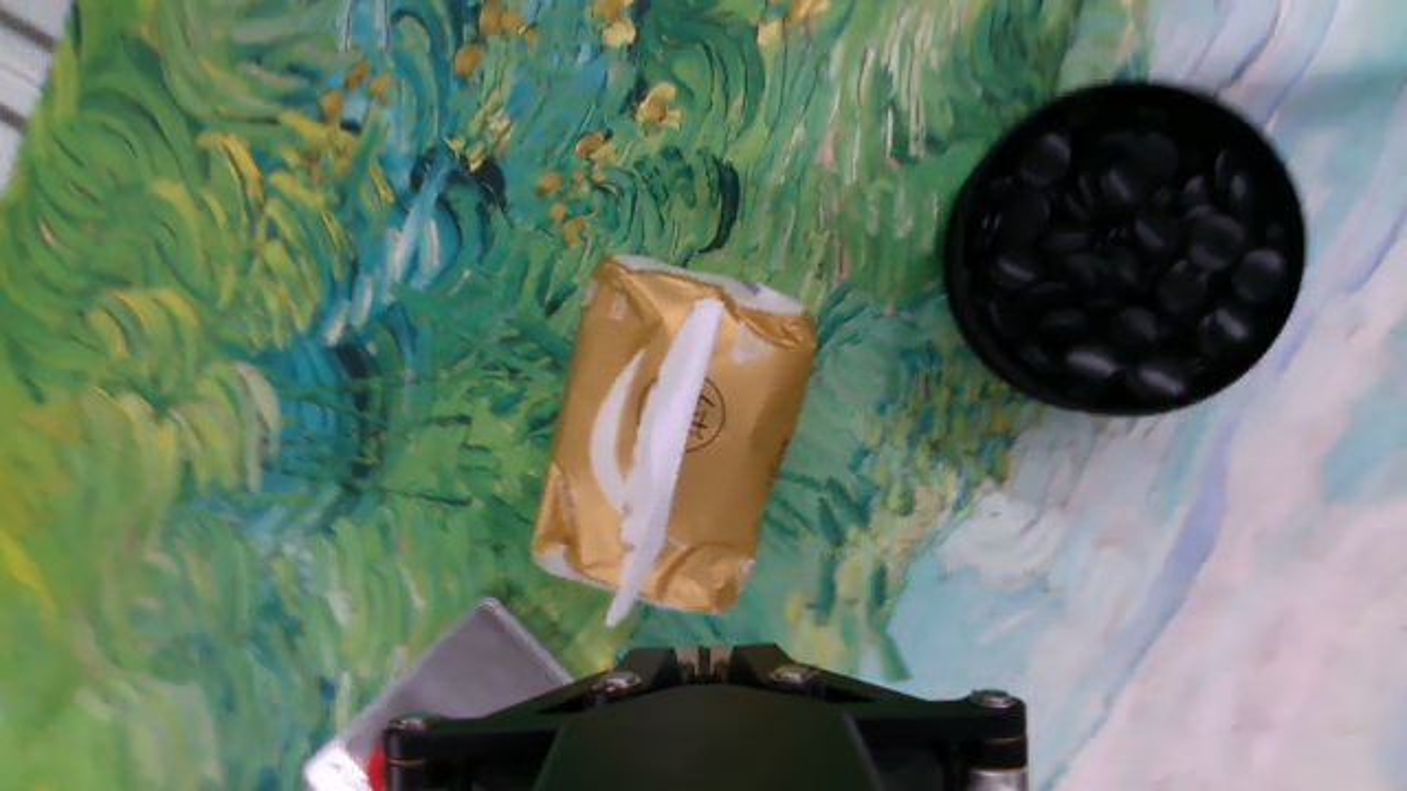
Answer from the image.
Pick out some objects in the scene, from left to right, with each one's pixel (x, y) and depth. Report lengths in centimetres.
1. gold tissue pack: [682, 403]; 37.0 cm
2. black stone: [1003, 317]; 39.4 cm
3. black stone: [1010, 269]; 39.4 cm
4. black stone: [1021, 214]; 39.4 cm
5. black stone: [1047, 161]; 39.4 cm
6. black stone: [1062, 324]; 39.3 cm
7. black stone: [1067, 238]; 39.0 cm
8. black stone: [1087, 273]; 38.9 cm
9. black stone: [1095, 363]; 39.4 cm
10. black stone: [1124, 185]; 39.0 cm
11. black round bowl: [1126, 249]; 38.9 cm
12. black stone: [1128, 271]; 38.9 cm
13. black stone: [1133, 328]; 39.1 cm
14. black stone: [1157, 236]; 38.8 cm
15. black stone: [1157, 154]; 39.0 cm
16. black stone: [1166, 379]; 39.2 cm
17. black stone: [1183, 286]; 38.9 cm
18. black stone: [1214, 242]; 38.6 cm
19. black stone: [1227, 330]; 38.8 cm
20. black stone: [1260, 275]; 38.3 cm

